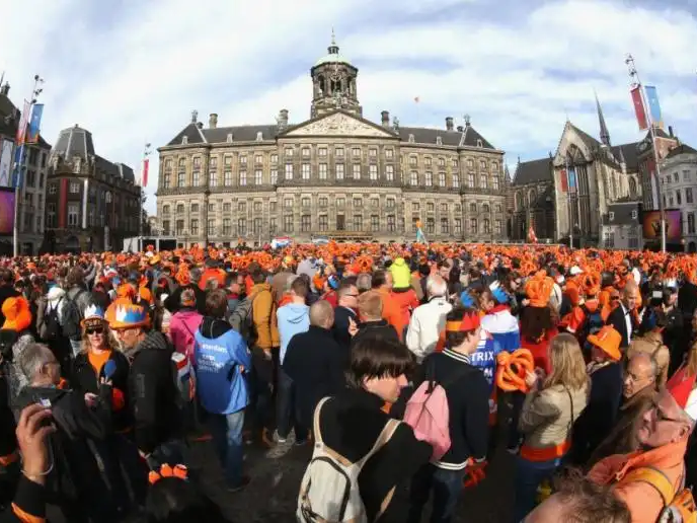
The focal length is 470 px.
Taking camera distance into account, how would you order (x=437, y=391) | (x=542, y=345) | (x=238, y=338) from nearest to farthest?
(x=437, y=391), (x=238, y=338), (x=542, y=345)

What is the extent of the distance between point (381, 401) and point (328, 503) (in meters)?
0.59

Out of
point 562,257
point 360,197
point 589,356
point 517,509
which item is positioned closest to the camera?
point 517,509

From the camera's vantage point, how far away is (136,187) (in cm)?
7615

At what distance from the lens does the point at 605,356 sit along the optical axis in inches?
165

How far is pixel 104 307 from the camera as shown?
7737mm

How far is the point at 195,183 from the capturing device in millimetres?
66981

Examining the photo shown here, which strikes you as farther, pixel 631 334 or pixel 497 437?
pixel 631 334

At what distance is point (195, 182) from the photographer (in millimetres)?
66981

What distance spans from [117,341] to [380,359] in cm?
291

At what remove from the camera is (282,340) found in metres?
6.20

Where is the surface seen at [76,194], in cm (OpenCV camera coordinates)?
(-3490, -866, 5867)

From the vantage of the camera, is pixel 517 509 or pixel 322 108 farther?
pixel 322 108

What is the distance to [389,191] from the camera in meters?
65.3

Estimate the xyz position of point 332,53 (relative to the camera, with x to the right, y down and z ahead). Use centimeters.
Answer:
(-229, -2973, 6696)

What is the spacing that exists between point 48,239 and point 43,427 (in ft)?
211

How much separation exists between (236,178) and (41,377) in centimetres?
6593

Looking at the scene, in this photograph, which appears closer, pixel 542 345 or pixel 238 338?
pixel 238 338

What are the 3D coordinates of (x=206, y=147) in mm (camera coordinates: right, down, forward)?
(-20535, -16436, 66745)

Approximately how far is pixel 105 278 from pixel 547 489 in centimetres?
968

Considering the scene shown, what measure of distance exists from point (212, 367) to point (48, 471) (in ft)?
6.59

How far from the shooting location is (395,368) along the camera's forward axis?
266 centimetres

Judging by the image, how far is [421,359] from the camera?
18.8 feet
